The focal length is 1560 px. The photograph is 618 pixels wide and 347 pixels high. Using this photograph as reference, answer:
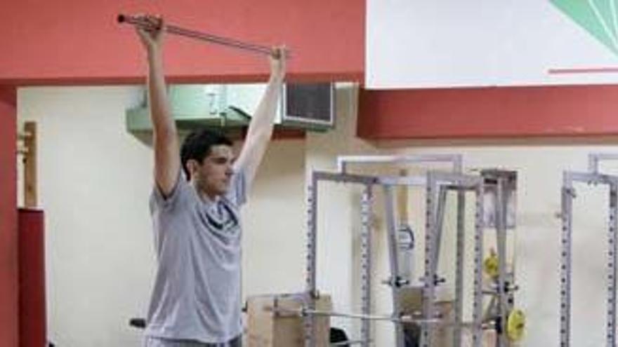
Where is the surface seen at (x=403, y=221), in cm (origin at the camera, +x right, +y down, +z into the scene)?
(62, 31, 1020)

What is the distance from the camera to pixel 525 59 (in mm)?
5057

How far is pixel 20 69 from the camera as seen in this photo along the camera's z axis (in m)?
6.24

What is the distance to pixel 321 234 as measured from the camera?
33.4 ft

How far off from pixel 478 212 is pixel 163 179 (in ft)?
13.9

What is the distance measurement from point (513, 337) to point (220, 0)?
11.1ft

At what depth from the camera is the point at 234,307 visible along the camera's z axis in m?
3.93

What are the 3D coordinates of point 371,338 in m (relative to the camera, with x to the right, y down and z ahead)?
(0.39, 1.03, 9.68)

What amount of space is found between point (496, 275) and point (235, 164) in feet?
15.2

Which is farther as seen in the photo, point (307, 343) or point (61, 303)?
point (61, 303)

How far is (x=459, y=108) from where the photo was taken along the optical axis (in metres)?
9.67

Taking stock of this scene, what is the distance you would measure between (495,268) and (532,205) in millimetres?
1166

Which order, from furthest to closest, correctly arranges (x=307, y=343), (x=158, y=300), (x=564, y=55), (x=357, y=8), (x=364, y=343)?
(x=364, y=343), (x=307, y=343), (x=357, y=8), (x=564, y=55), (x=158, y=300)

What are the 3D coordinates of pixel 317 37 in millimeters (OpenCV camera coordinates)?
(33, -519, 5943)

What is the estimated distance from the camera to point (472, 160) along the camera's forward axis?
33.7 ft

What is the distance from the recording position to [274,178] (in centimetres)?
1092

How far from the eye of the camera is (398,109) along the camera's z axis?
9877mm

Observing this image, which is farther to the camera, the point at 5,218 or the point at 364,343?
the point at 364,343

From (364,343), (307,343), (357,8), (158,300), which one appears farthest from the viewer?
(364,343)

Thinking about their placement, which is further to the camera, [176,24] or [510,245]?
[510,245]

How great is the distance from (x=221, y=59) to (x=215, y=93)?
133 inches

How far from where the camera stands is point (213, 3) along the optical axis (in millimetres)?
6094

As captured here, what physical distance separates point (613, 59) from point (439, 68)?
0.64 metres
